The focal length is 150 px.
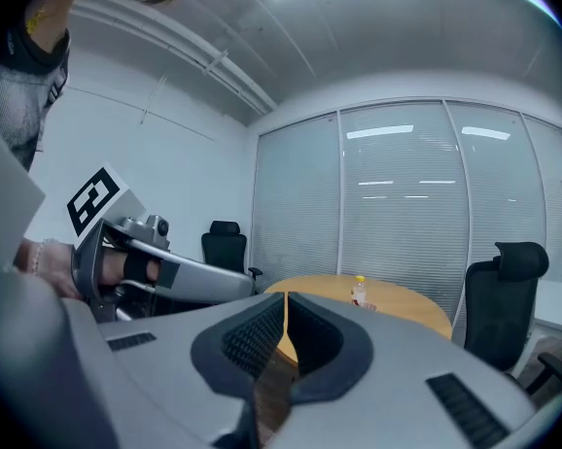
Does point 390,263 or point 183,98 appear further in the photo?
point 183,98

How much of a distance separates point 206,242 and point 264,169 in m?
1.103

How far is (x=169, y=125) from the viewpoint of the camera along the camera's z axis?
1136 mm

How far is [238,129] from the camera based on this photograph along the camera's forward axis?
6.055 feet

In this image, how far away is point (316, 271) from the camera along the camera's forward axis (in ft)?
4.489

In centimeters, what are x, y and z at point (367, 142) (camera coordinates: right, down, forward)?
(78.9, -75.0, 111.6)

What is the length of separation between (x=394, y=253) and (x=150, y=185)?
2.227m

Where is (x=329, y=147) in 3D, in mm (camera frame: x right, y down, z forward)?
(480, -771, 1315)

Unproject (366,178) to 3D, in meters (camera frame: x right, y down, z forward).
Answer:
(0.742, -0.399, 1.136)

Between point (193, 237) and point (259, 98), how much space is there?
6.287ft

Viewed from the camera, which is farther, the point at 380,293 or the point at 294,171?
the point at 294,171

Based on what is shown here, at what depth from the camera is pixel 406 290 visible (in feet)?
2.579

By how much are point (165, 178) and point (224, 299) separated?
1.622 meters

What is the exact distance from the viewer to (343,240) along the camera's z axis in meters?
1.241

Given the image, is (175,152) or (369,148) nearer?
(369,148)

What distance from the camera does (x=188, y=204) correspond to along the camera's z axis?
1413 mm

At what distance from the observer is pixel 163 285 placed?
0.103m

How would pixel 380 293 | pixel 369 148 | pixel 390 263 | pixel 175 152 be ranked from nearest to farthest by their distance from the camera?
pixel 380 293 → pixel 390 263 → pixel 369 148 → pixel 175 152

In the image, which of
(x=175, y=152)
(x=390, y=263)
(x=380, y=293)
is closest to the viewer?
(x=380, y=293)

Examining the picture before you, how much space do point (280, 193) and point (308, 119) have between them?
0.923 meters

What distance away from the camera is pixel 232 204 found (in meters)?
1.868

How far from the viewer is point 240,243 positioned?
1731 millimetres

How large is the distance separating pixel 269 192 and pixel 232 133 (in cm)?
103.5
